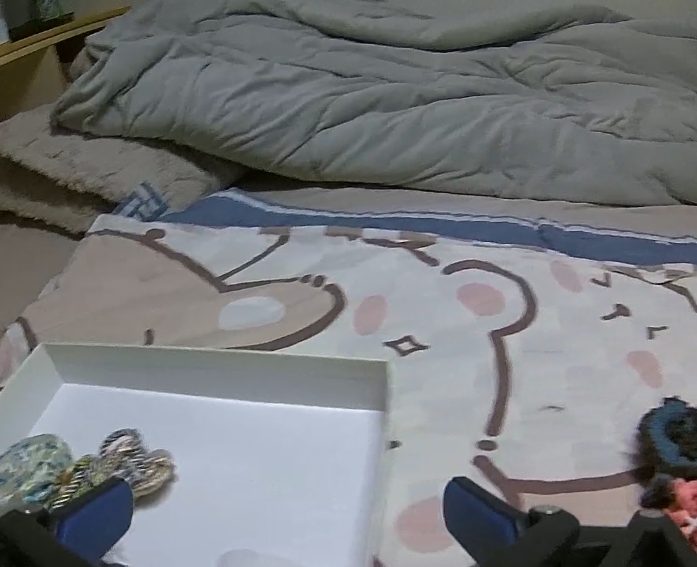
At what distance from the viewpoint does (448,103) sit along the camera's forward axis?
0.674 metres

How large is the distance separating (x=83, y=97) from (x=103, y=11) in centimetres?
74.2

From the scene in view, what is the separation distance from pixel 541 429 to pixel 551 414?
18 mm

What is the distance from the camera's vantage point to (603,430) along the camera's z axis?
0.318 m

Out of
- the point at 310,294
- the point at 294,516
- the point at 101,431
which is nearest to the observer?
the point at 294,516

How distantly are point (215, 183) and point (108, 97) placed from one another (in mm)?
213

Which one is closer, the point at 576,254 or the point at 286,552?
the point at 286,552

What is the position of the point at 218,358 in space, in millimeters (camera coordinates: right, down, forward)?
(-97, 55, 350)

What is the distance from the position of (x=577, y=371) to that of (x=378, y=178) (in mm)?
402

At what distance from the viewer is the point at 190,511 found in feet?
0.926

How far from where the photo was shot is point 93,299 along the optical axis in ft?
1.560

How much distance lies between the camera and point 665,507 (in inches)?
9.87

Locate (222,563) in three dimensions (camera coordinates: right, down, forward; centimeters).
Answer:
(-6.5, 14.6, 21.8)

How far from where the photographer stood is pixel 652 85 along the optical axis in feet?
2.225

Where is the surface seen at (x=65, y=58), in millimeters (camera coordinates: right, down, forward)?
(-626, -556, 906)

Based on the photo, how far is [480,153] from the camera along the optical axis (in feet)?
2.104

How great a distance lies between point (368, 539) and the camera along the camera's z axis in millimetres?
260

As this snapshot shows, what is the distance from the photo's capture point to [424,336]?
1.341ft

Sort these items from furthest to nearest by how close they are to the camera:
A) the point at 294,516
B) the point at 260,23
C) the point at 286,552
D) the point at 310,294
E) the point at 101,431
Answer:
the point at 260,23
the point at 310,294
the point at 101,431
the point at 294,516
the point at 286,552

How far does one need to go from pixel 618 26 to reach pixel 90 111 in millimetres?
981

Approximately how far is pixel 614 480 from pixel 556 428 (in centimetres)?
6.0

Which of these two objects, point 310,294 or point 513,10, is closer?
point 310,294

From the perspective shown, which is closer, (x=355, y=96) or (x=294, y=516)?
(x=294, y=516)
